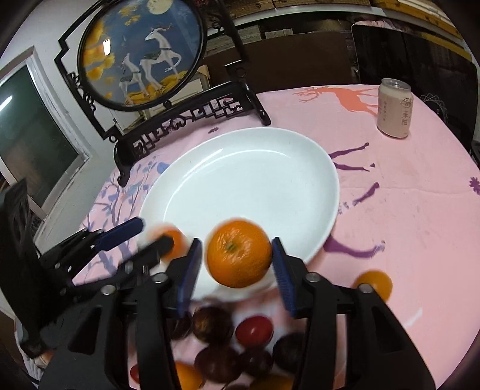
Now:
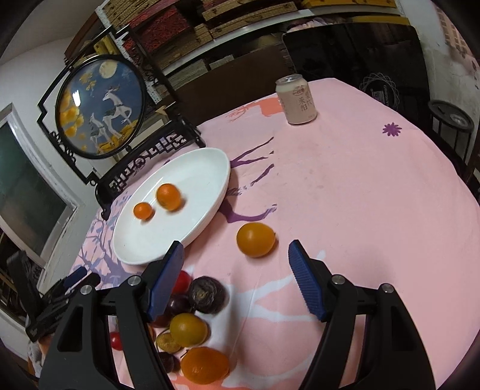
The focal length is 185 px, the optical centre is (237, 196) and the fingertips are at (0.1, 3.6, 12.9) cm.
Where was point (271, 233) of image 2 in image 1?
[392, 287]
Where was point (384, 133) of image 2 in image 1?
[470, 187]
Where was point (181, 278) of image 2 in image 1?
[262, 329]
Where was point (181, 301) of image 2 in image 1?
[266, 360]
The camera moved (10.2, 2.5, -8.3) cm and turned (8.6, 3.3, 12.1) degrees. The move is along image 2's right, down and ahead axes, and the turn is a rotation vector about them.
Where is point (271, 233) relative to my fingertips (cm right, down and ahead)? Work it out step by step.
Match in image 1: (392, 287)
Lens distortion: too large to triangulate
Estimated depth: about 17.5 cm
Right of the camera = (x - centre x) * depth / focal length = (271 - 237) * 17.5 / 185 = 3.2 cm
Down from the camera = (y - centre y) * depth / focal length = (233 - 196) * 17.5 / 185 = 3.5 cm
From the fingertips = (right, down, depth) - fingertips = (3.2, 3.5, 17.5) - (0.1, 3.6, 12.9) = (3.1, -0.1, 4.6) cm
If I closed now, would that point be between the fingertips? no
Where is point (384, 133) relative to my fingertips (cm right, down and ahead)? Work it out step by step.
Match in image 1: (470, 187)
Lens distortion: too large to triangulate
Estimated depth: about 19.5 cm
Right of the camera: about 21.6 cm
Down from the camera: about -9.1 cm
From the fingertips = (right, down, depth) - fingertips = (21.6, -9.1, 19.5) - (0.1, 3.6, 12.9) = (21.5, -12.7, 6.6) cm
If I closed now, would that point be between the fingertips? no
